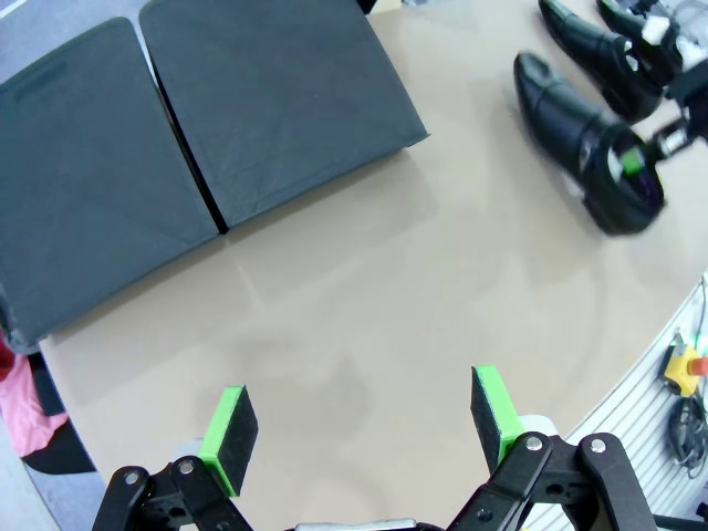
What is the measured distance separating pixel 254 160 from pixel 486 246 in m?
0.265

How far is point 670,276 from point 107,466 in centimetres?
78.5

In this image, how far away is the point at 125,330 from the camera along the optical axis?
1.158 ft

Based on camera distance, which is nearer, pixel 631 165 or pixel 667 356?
pixel 631 165

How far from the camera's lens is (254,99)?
33.3 cm

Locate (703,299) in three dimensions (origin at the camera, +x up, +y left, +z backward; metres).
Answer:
(-0.060, -0.766, -0.645)

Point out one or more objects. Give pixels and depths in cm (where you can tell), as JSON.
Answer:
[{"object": "orange button", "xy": [703, 366]}, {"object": "platforms", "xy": [277, 100], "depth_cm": 33.9}]

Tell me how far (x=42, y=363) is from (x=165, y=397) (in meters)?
0.655

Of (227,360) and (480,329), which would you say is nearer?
(227,360)

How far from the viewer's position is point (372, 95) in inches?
14.34

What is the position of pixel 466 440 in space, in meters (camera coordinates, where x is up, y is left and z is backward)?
(-0.179, -0.117, -0.390)

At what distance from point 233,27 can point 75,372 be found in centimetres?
37.9

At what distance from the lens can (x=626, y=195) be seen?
377 mm

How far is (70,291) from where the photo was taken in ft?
0.953

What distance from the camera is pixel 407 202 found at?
42.9 centimetres

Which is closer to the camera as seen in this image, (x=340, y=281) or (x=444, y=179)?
(x=340, y=281)

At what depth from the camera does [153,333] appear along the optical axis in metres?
0.358

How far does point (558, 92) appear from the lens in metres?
0.426
